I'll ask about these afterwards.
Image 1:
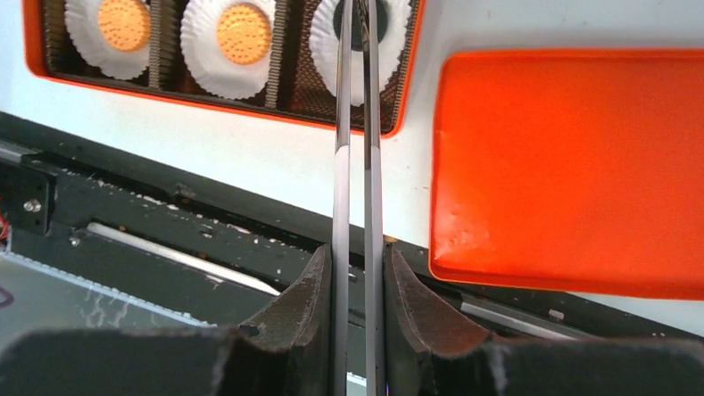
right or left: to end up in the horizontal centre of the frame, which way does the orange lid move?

left

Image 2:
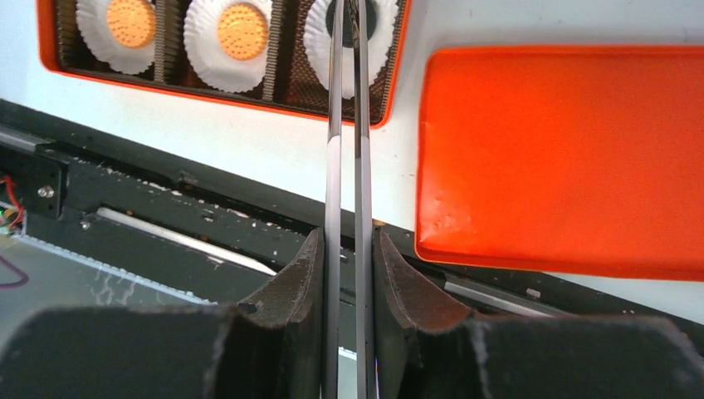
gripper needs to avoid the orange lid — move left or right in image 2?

left

